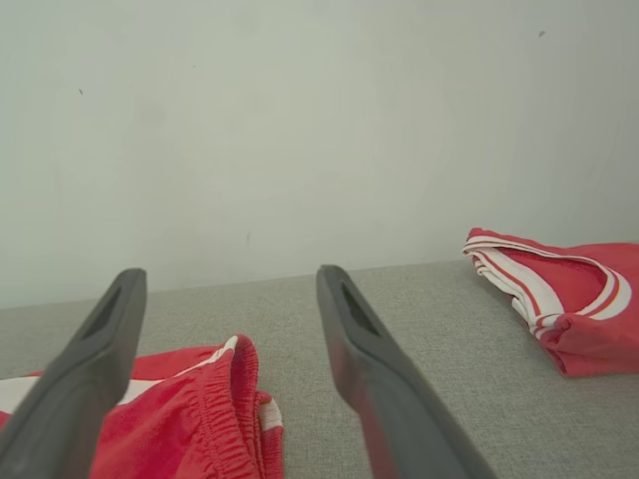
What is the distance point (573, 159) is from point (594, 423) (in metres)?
0.427

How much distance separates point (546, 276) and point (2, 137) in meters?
0.699

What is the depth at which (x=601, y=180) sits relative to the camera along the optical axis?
60.4cm

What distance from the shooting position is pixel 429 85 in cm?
56.3

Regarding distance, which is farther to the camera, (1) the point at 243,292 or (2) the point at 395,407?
(1) the point at 243,292

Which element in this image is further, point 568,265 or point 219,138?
point 219,138

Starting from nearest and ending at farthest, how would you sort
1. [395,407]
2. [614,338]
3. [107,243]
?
[395,407] → [614,338] → [107,243]

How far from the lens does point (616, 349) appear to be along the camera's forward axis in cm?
27.2

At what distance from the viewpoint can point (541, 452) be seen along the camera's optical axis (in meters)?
0.239

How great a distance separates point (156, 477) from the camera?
0.187m

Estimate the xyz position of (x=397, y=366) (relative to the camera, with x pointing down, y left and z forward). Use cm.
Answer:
(2.4, -1.5, 8.3)

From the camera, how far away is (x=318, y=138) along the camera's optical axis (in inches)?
22.83

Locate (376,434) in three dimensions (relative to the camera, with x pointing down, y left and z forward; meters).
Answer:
(0.034, -0.010, 0.075)

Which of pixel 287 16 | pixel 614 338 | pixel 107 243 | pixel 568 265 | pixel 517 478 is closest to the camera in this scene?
pixel 517 478

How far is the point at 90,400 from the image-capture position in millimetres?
68

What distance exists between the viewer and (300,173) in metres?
0.595

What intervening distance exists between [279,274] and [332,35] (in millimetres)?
324

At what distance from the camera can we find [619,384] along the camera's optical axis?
0.281 m

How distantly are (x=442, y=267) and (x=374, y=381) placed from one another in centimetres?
40.0

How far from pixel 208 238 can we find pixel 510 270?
1.323 feet

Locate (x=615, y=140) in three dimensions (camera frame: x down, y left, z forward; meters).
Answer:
(-0.120, -0.358, 0.587)

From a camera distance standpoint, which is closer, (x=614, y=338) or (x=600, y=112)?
(x=614, y=338)

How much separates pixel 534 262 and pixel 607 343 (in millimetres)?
123
